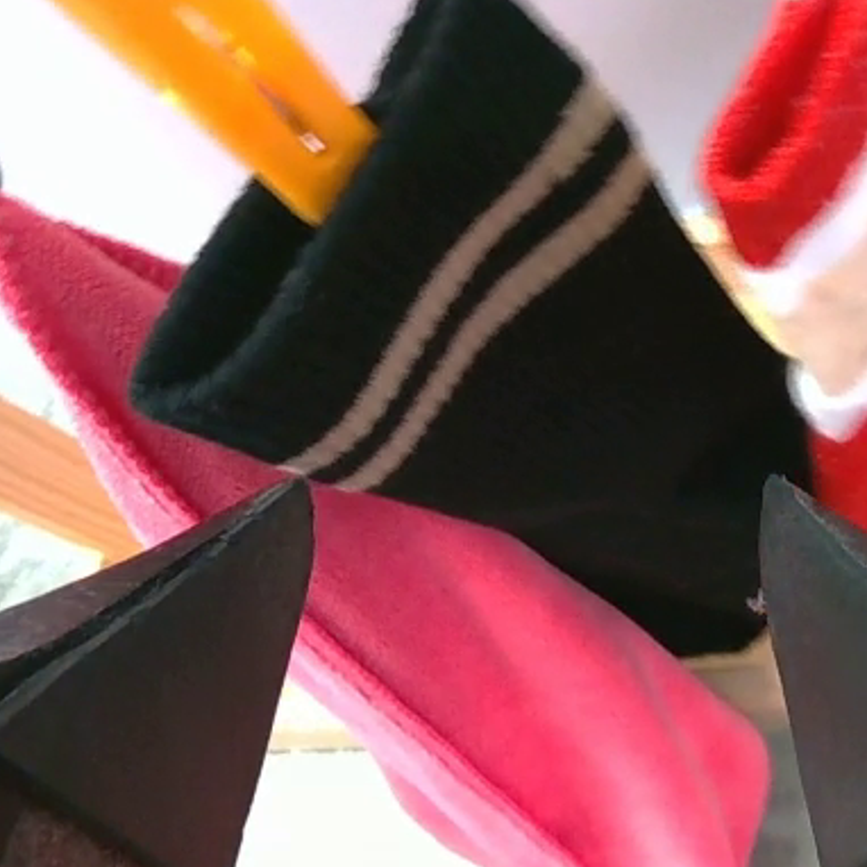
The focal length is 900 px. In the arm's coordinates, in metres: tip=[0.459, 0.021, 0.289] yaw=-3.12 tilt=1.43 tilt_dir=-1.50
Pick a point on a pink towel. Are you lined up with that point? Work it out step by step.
Pink towel: at (568, 738)
Where the gripper would land if lowered vertically: (780, 762)
Gap right in the image ≈ -0.042 m
Gap up in the image ≈ -0.012 m (measured parallel to the ground, though from here the point appears above the landing spot)
Image right, in the arm's axes = (cos(yaw), sin(yaw)) = (cos(-3.12), sin(-3.12)) = (-1.000, -0.022)
Image up, in the arm's axes = (-sin(yaw), cos(yaw)) = (0.022, -1.000)
Move = gap right × image right + gap up × image up = -0.042 × (-1.000, -0.022) + (-0.012) × (0.022, -1.000) = (0.042, 0.013) m
Goal = tip + move = (0.459, 0.021) + (0.042, 0.013) = (0.501, 0.034) m
Distance to move = √(0.042² + 0.013²) = 0.044 m
Lined up (within 0.02 m)? 0.044 ≥ 0.02, so no
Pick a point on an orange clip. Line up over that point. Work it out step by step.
Orange clip: at (160, 12)
Where the gripper would land if lowered vertically: (780, 762)
Gap right in the image ≈ -0.011 m
Gap up in the image ≈ 0.026 m
Image right, in the arm's axes = (cos(yaw), sin(yaw)) = (cos(-3.12), sin(-3.12)) = (-1.000, -0.022)
Image up, in the arm's axes = (-sin(yaw), cos(yaw)) = (0.022, -1.000)
Move = gap right × image right + gap up × image up = -0.011 × (-1.000, -0.022) + 0.026 × (0.022, -1.000) = (0.012, -0.026) m
Goal = tip + move = (0.459, 0.021) + (0.012, -0.026) = (0.471, -0.005) m
Distance to move = √(0.012² + (-0.026)²) = 0.029 m
Already lined up (within 0.02 m)? 0.029 ≥ 0.02, so no
